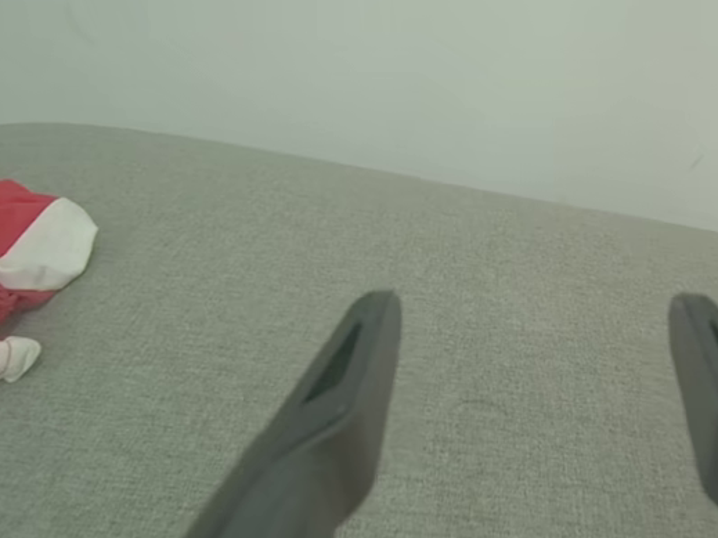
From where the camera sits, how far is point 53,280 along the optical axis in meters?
0.314

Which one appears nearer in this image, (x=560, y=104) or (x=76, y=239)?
(x=76, y=239)

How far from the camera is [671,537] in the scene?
0.692ft

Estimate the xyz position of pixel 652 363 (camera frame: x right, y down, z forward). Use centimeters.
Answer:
(13.6, 4.4, 28.9)

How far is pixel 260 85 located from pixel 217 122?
5.7cm

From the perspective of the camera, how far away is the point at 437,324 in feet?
0.999

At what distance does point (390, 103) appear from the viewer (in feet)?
2.076

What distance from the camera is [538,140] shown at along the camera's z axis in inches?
24.56

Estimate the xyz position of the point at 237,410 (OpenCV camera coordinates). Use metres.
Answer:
(-0.043, 0.052, 0.259)

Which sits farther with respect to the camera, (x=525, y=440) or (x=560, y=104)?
(x=560, y=104)

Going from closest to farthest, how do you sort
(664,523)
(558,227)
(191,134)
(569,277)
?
1. (664,523)
2. (569,277)
3. (558,227)
4. (191,134)

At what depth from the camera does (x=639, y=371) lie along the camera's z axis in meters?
0.283

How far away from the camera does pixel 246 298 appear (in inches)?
12.53

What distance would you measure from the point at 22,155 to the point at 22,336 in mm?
202

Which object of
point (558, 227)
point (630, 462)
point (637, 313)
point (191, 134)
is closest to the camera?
point (630, 462)

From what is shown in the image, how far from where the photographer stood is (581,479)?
231 mm

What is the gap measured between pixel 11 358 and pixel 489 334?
0.605 ft

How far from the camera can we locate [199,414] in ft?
0.842

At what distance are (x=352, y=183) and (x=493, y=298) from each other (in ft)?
0.503

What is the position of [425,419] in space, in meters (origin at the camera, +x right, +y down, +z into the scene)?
(0.026, 0.058, 0.255)

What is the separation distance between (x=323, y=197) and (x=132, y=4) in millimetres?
334

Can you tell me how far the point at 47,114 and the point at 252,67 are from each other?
0.676 feet
